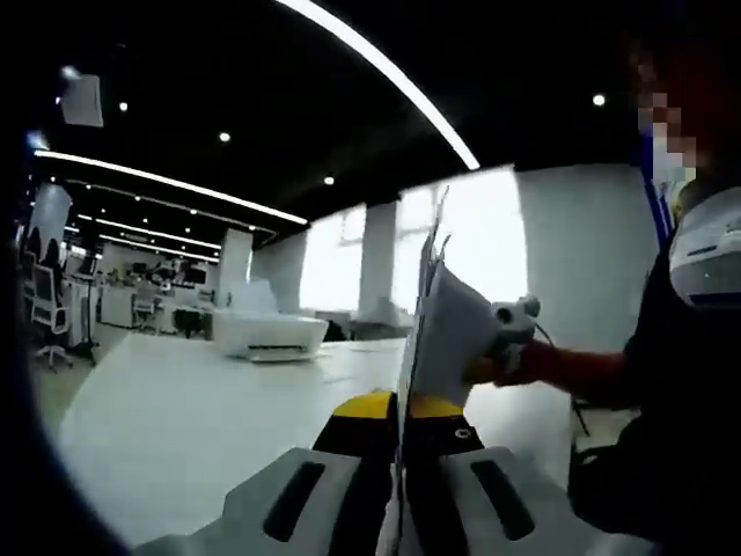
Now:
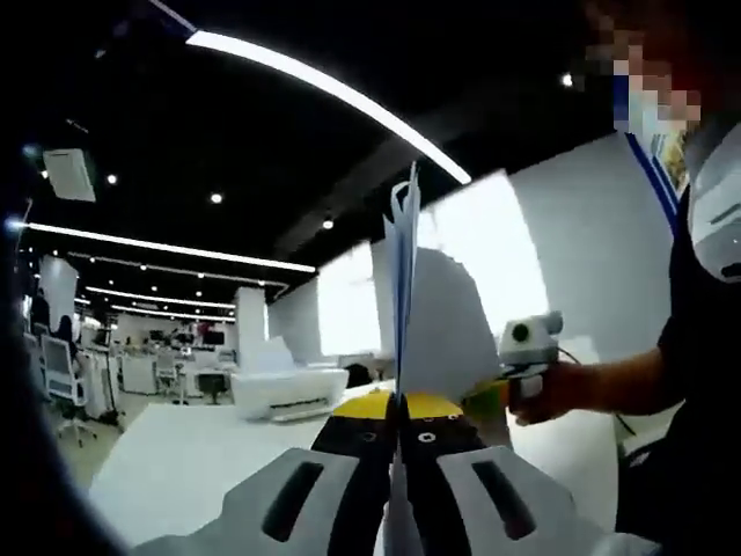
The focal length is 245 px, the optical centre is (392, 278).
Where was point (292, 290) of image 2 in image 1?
[280, 239]
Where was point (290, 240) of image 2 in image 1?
[288, 190]
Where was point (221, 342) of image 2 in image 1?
[202, 281]
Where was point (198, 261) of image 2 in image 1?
[193, 197]
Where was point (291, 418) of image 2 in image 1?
[267, 360]
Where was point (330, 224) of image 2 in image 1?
[331, 180]
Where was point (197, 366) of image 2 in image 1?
[176, 302]
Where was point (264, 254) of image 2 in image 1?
[260, 199]
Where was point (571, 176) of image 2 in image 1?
[577, 188]
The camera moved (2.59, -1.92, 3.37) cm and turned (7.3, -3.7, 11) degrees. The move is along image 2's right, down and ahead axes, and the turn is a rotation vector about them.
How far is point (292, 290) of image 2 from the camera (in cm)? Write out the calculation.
In image 1: (280, 239)
Lens distortion: too large to triangulate
Depth: about 597.0 cm
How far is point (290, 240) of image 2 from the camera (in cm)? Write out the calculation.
In image 1: (288, 190)
Lens distortion: too large to triangulate
Depth: about 413.3 cm
